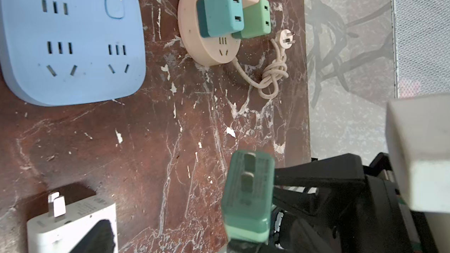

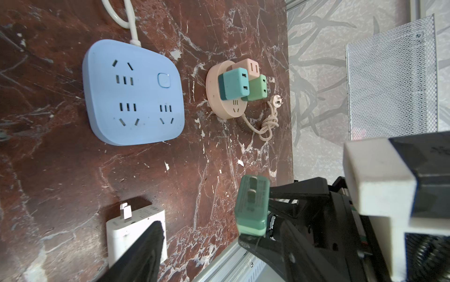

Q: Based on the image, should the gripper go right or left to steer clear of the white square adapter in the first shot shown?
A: Right
